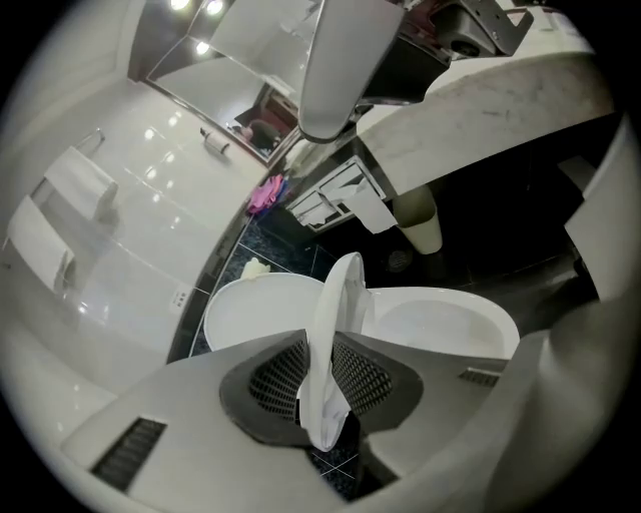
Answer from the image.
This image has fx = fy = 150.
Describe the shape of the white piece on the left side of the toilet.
It has a rounded, oval shape.
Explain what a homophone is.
A homophone is a word that sounds the same as another word but has a different meaning, such as 'pair' and 'pear'.
Tell me the distance from the camera to the bowl at column 441, row 326. Report lengths in centimeters. Leave out the unit.
34.5
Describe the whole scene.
This is a fisheye view of a bathroom, with gripper fingers around a white, upright part of a toilet. A marble counter and a waste bin are on the right, and white towels hang on the shiny tiled wall to the left. The floor has dark tiles, and there is a mirror near the top.
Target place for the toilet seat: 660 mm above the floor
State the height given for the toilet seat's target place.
The target place is 660 mm above the floor.
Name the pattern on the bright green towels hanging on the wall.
The towels are white, not green.
